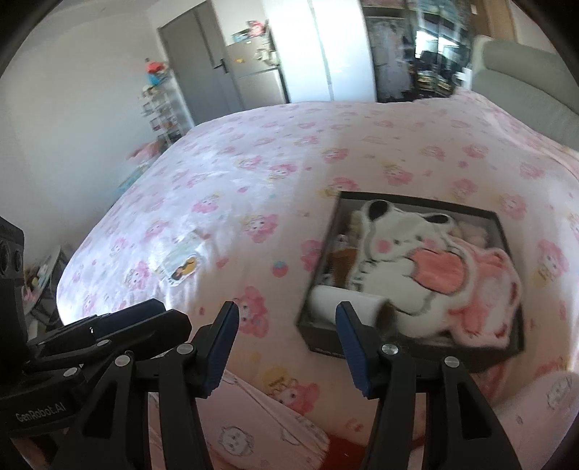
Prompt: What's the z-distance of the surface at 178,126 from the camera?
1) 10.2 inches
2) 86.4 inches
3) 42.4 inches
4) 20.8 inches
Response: 2

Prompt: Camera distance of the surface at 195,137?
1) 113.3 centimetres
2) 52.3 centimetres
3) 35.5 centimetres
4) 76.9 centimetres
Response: 1

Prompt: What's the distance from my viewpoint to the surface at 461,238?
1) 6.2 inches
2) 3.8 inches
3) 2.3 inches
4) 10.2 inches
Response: 4

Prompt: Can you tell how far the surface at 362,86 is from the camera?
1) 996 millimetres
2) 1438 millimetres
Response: 2

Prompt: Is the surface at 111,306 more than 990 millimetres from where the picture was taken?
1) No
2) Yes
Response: 1

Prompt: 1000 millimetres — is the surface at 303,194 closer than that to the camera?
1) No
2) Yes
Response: 2

